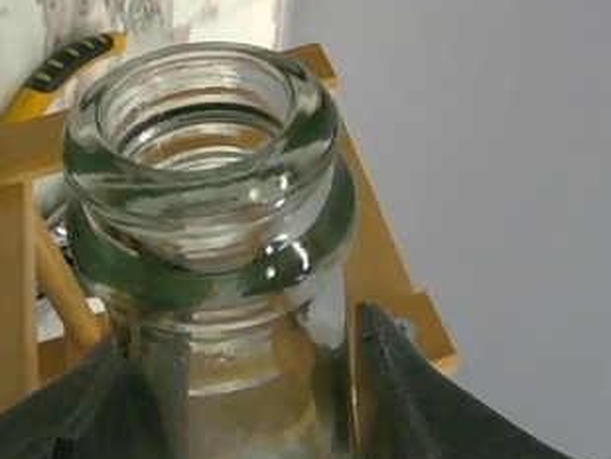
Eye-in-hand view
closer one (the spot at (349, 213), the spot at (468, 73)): The spot at (349, 213).
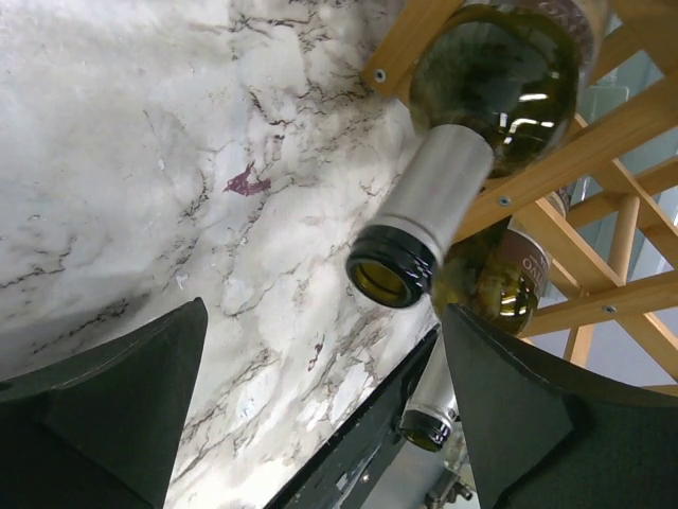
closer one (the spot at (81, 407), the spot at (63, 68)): The spot at (81, 407).
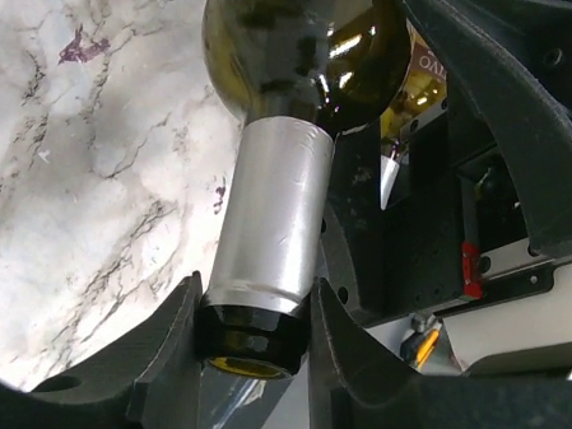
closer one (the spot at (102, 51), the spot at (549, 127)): The spot at (549, 127).
